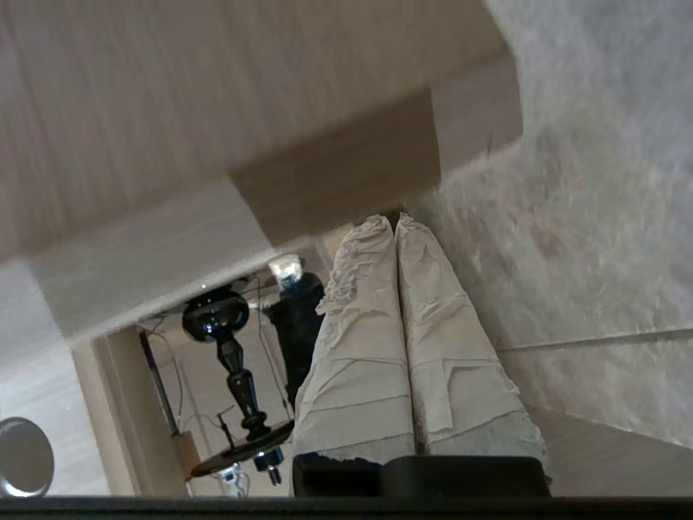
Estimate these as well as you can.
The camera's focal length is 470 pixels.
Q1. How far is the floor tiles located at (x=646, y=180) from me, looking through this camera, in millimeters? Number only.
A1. 177

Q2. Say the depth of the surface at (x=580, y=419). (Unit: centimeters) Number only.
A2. 36.2

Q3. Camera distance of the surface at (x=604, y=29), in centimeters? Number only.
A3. 16.5

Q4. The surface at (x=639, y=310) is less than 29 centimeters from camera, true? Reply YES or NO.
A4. YES

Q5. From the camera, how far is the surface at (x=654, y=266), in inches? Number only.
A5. 7.7

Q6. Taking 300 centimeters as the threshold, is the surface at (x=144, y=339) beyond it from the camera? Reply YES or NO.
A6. NO

